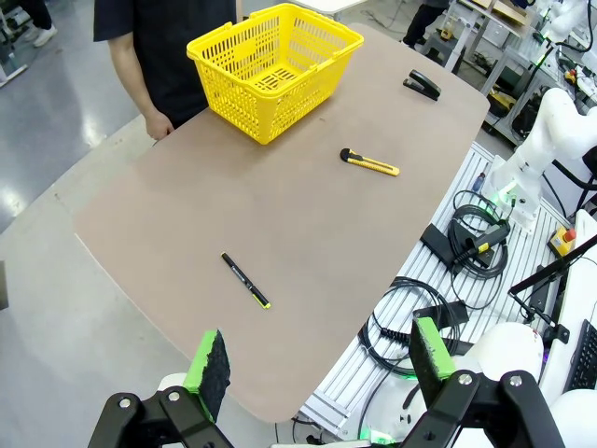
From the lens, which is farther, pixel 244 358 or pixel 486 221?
pixel 486 221

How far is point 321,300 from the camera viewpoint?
0.610 m

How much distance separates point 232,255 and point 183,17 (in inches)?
24.71

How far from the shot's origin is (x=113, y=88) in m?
2.075

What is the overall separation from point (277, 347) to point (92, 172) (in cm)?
171.9

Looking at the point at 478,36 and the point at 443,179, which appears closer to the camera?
the point at 443,179

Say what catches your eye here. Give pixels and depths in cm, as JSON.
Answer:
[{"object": "knife", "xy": [368, 163], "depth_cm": 76.2}]

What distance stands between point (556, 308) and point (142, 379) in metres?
1.592

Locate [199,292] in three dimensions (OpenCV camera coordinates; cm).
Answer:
(-17.7, 11.9, 58.8)

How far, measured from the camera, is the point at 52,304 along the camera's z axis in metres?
1.334

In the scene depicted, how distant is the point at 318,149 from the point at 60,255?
58.64 inches

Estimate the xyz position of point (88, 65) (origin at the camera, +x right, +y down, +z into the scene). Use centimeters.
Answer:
(-171.3, -132.2, 218.1)

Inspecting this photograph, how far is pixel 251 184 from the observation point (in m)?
0.707

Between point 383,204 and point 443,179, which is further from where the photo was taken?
point 443,179

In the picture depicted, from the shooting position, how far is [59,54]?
223.5 centimetres

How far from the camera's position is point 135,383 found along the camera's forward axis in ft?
4.074

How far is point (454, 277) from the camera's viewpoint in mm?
824

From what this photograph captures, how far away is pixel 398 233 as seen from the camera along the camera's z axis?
0.696 m
